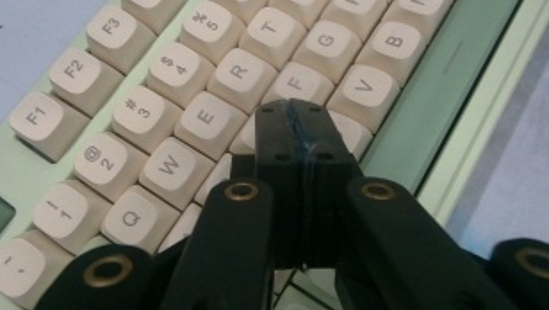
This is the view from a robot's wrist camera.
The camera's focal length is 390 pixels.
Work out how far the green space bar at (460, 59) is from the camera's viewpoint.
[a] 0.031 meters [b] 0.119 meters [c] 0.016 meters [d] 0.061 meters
b
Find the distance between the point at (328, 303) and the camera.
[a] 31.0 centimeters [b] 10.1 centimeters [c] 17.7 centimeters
b
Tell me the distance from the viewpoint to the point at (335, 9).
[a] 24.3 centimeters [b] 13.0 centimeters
b
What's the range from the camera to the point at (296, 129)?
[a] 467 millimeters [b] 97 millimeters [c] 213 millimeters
b
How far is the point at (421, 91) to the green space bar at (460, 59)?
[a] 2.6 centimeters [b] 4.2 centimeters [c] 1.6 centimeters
c
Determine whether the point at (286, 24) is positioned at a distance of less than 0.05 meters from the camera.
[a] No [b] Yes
a
